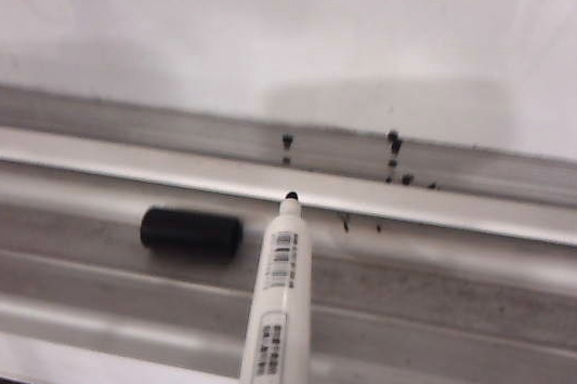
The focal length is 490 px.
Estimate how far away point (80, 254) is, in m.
0.172
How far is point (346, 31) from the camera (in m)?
0.147
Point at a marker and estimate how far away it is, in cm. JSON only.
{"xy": [275, 340], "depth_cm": 10.8}
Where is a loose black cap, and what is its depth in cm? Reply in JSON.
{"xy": [189, 229], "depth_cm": 17.1}
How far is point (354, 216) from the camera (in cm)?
17.8
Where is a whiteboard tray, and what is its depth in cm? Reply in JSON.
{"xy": [480, 317], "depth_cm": 15.2}
